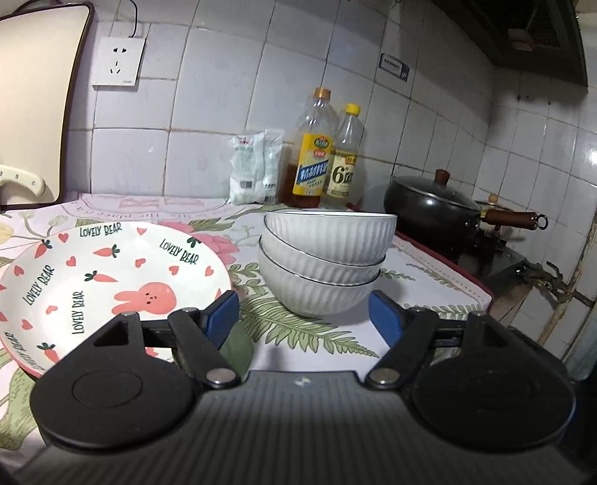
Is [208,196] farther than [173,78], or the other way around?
[208,196]

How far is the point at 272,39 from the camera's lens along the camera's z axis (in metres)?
0.46

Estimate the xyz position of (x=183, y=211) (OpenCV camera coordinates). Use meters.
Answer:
(-0.198, -0.033, 0.440)

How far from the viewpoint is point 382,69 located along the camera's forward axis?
612 millimetres

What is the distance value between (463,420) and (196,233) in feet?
1.26

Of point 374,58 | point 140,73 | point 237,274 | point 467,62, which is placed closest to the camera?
point 237,274

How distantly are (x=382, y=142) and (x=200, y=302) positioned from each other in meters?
0.66

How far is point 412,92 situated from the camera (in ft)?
2.26

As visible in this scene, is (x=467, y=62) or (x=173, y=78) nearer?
(x=173, y=78)

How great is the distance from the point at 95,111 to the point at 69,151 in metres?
0.09

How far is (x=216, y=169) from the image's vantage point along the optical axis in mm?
527

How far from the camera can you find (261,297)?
0.28 meters

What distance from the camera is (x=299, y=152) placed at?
0.57m

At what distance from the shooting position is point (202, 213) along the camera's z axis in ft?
1.48

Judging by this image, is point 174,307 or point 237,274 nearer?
point 174,307

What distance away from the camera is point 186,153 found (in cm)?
48.5

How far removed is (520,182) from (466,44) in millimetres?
598

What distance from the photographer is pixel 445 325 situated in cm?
8.5

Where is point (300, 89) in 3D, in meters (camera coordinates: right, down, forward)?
(0.001, -0.300, 0.540)

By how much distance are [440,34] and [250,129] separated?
2.332 ft

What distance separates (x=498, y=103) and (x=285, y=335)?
1.30 metres

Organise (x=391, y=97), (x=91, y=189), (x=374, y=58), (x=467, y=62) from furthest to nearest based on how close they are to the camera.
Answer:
(x=467, y=62) → (x=391, y=97) → (x=374, y=58) → (x=91, y=189)

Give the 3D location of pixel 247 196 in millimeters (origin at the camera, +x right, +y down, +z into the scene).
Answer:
(-102, -65, 523)
